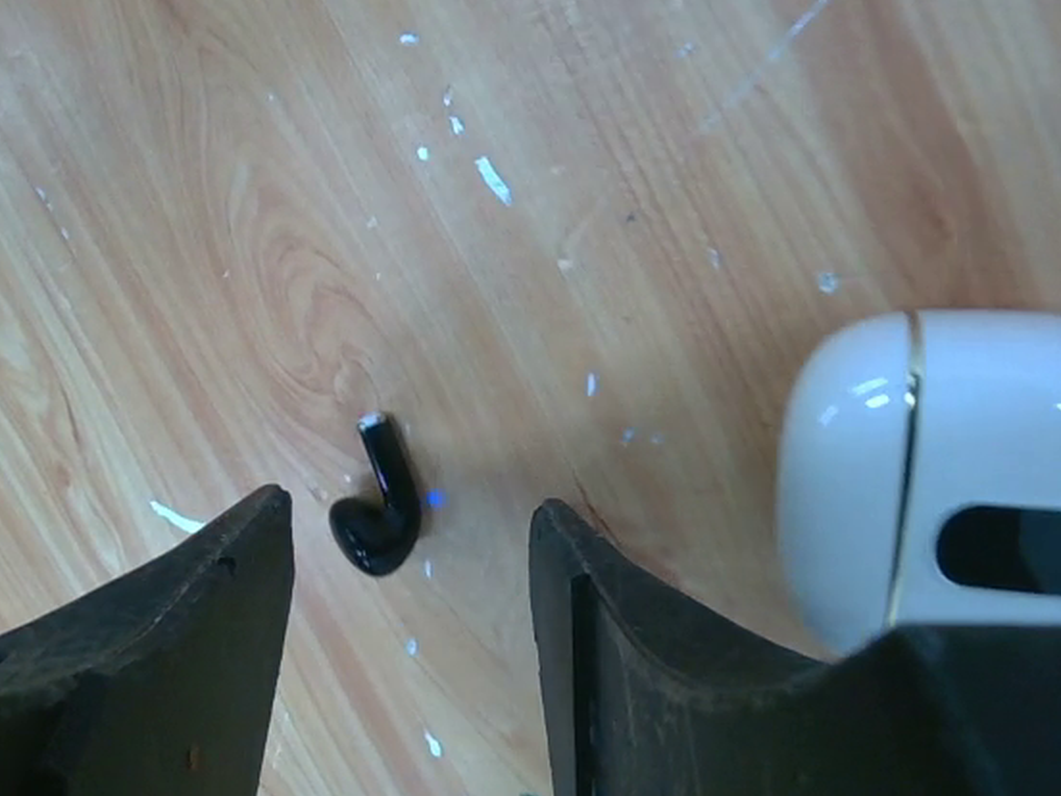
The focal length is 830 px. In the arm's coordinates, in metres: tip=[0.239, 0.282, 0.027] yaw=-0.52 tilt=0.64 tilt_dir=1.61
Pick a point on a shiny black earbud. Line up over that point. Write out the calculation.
Shiny black earbud: at (373, 527)
Spot straight below the gripper: (437, 477)
Error right in the image ≈ -0.011 m
Error up in the image ≈ -0.010 m
Image right, in the arm's axes = (cos(yaw), sin(yaw)) = (cos(-0.52), sin(-0.52)) = (0.868, -0.497)
Image up, in the arm's axes = (-sin(yaw), cos(yaw)) = (0.497, 0.868)
Move = error right * image right + error up * image up = -0.011 * (0.868, -0.497) + (-0.010) * (0.497, 0.868) = (-0.015, -0.003) m
New position = tip + move = (0.239, 0.282) + (-0.015, -0.003) = (0.224, 0.279) m
Length of the move = sqrt((-0.015)^2 + (-0.003)^2) = 0.015 m
Already lined up (within 0.02 m)? 0.015 < 0.02, so yes
